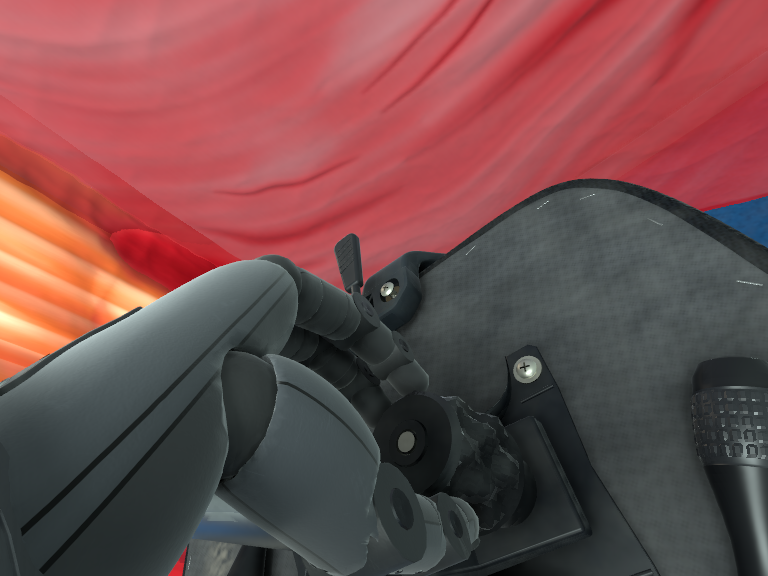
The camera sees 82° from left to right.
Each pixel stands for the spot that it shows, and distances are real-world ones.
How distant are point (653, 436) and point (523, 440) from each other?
0.198 feet

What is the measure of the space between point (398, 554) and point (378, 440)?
8.4 centimetres

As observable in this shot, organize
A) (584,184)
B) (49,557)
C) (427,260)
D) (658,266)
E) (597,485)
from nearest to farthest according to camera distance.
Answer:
(49,557), (597,485), (658,266), (584,184), (427,260)

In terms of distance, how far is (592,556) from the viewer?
201mm

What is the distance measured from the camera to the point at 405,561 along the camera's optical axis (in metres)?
0.096

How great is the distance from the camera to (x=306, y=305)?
0.468 ft

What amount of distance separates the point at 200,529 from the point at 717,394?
0.208 metres

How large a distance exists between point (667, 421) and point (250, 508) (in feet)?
0.682

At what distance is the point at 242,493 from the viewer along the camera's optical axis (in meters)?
0.082

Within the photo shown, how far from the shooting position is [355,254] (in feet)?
1.190

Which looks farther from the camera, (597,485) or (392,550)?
(597,485)

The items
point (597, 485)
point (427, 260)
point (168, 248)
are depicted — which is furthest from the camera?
point (168, 248)

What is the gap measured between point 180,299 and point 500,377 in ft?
0.744

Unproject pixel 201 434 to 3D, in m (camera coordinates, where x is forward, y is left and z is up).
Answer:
(0.069, 0.029, -0.023)

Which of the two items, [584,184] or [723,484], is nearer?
[723,484]

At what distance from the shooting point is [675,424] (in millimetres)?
209

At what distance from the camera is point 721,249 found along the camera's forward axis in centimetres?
23.6

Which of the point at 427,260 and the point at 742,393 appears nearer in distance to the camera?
the point at 742,393

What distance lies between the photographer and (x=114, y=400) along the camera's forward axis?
6.2cm

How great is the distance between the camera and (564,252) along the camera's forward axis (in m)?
0.297

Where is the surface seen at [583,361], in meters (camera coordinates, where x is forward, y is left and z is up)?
(0.251, -0.114, -0.042)

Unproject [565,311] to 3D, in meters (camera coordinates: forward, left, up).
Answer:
(0.274, -0.113, -0.015)

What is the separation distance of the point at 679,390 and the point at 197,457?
0.230 metres
